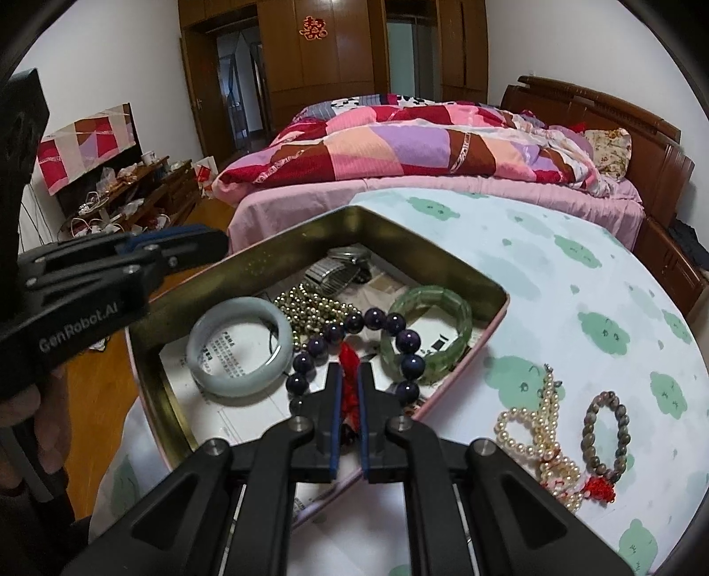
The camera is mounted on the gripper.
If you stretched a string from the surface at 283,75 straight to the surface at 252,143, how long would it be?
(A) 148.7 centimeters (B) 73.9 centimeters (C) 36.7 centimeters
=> (A) 148.7 centimeters
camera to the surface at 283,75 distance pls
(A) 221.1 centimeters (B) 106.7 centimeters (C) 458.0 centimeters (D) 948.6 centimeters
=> (A) 221.1 centimeters
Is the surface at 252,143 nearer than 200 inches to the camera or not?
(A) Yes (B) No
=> (A) Yes
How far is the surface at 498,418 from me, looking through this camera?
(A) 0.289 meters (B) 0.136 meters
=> (B) 0.136 meters
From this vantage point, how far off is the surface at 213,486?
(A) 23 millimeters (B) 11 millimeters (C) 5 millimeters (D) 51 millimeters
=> (D) 51 millimeters
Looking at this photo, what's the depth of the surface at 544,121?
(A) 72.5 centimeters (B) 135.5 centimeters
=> (B) 135.5 centimeters
